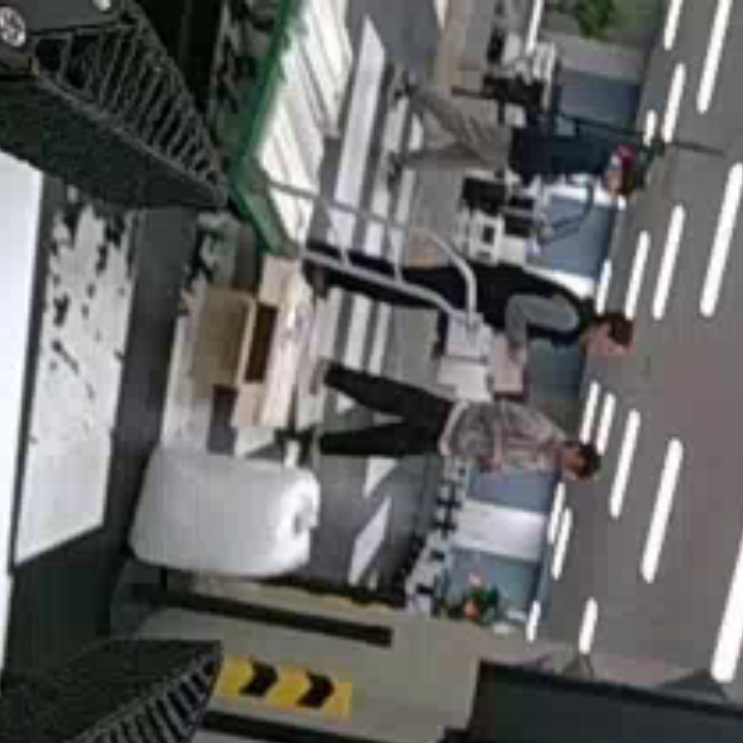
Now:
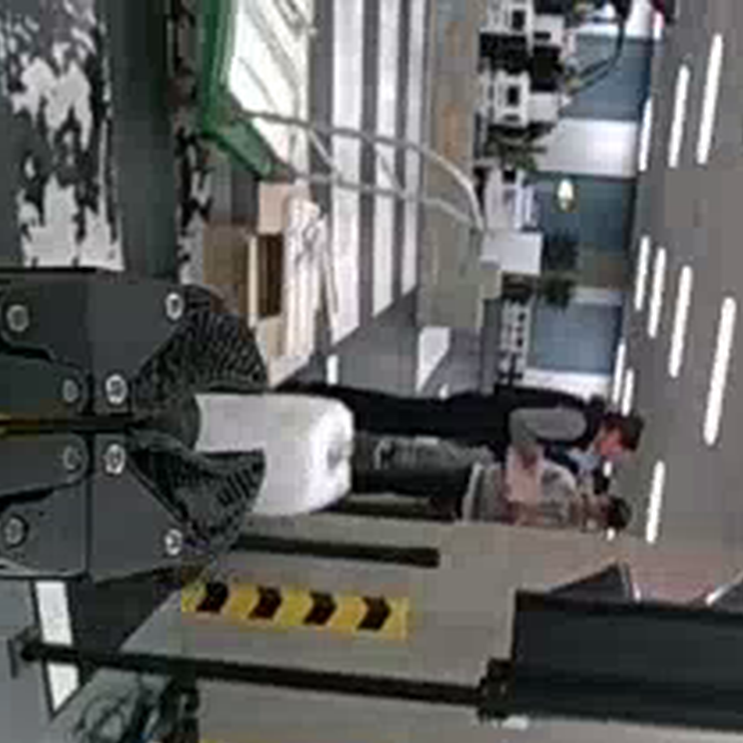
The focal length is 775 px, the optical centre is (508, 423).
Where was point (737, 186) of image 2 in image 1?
[690, 340]
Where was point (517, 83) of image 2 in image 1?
[492, 224]
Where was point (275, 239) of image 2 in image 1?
[270, 310]
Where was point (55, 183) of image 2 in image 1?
[90, 212]
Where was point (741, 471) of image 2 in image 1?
[677, 605]
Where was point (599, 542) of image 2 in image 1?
[546, 646]
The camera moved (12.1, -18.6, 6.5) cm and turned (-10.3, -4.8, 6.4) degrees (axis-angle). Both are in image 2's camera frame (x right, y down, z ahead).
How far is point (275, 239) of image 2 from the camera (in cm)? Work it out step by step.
In image 1: (270, 310)
Lens distortion: small
Corrected for the turn = (270, 310) rotated by (10.3, 4.8, -6.4) degrees = (312, 192)
Shift in y = 192 - 239 = -47 px
Pixels from centre = 192 - 423 = -231 px
Depth = (focal length × move down - pixels from centre × move ahead) / shift = (775 × (-18.6) - (-231) × 6.5) / (-47) = (-14415 - (-1501.5)) / (-47) = -12913.5 / (-47) = 274.8 cm
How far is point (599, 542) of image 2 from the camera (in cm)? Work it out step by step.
In image 1: (546, 646)
Lens distortion: small
Corrected for the turn = (546, 646) rotated by (10.3, 4.8, -6.4) degrees = (626, 494)
Shift in y = 494 - 542 = -48 px
Pixels from centre = 494 - 423 = 71 px
Depth = (focal length × move down - pixels from centre × move ahead) / shift = (775 × (-18.6) - 71 × 6.5) / (-48) = (-14415 - 461.5) / (-48) = -14876.5 / (-48) = 309.9 cm
